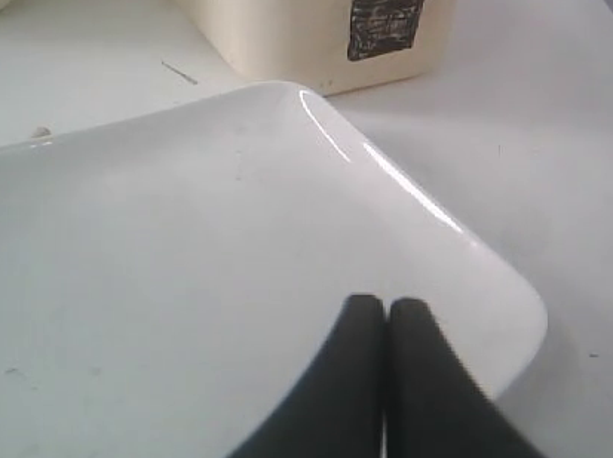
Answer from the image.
To be in line with the white plate at <131, 283>, the fingertips should slide 11.6 centimeters to the left.
Along the tool axis, the white plate at <131, 283> sits beyond the tool tip by 19.5 centimeters.
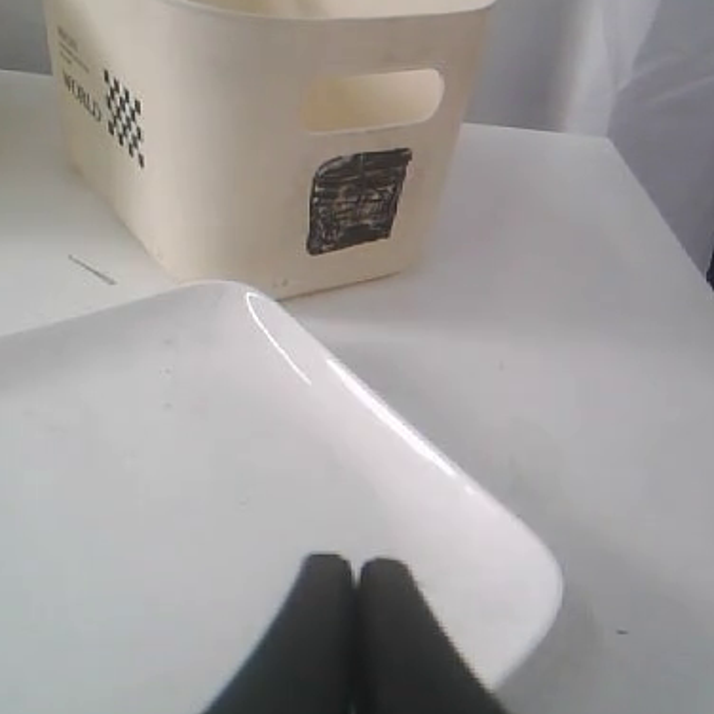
To be in line with the white plate at <25, 542>, the fingertips should slide 11.7 centimeters to the left.
Along the tool axis, the white plate at <25, 542> sits beyond the tool tip by 19.4 centimeters.
